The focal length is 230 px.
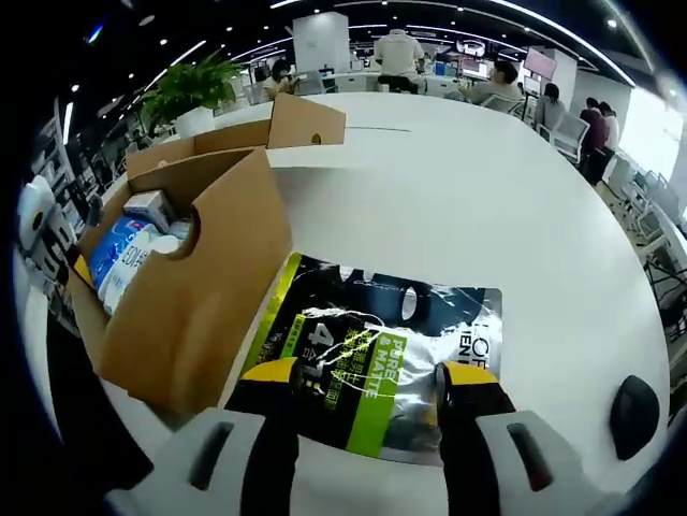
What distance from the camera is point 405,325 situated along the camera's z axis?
5.11 inches

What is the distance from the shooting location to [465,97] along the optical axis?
5.884 ft

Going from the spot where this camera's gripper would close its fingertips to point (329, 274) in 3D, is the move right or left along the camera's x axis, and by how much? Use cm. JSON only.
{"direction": "left", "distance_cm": 3.2}

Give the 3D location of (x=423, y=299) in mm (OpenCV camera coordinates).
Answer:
(41, 23, 140)

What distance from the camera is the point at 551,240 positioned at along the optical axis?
7.07 inches

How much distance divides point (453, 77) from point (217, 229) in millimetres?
3278

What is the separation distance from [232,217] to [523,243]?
0.779 ft

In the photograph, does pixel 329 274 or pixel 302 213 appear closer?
pixel 329 274

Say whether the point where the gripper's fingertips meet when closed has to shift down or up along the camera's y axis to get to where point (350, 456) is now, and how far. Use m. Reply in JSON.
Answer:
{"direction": "down", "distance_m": 0.048}

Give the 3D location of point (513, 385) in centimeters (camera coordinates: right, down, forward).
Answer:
(9.7, 7.7, 10.3)

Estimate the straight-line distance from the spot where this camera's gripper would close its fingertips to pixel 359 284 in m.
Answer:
0.048

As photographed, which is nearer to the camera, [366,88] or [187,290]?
[187,290]

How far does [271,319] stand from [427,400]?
0.347 ft

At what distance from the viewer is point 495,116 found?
0.568 metres

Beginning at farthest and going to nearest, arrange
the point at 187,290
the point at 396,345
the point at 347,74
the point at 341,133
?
the point at 347,74
the point at 341,133
the point at 396,345
the point at 187,290

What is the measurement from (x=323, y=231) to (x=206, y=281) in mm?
117

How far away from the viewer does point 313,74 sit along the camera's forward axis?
224.4 cm

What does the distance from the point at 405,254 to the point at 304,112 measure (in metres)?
0.136

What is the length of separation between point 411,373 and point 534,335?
9.7cm

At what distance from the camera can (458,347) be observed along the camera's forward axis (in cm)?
11.8

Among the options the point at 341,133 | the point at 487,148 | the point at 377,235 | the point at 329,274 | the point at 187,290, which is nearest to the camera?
the point at 187,290

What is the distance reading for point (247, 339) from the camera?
13.0 cm

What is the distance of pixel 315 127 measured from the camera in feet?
0.548

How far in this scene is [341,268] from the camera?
0.159 metres

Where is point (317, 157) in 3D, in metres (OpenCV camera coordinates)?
(-0.062, -0.154, 0.302)

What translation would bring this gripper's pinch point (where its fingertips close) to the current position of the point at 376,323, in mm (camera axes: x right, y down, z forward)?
(-1, -20, 4)

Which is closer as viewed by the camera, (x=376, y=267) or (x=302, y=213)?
(x=376, y=267)
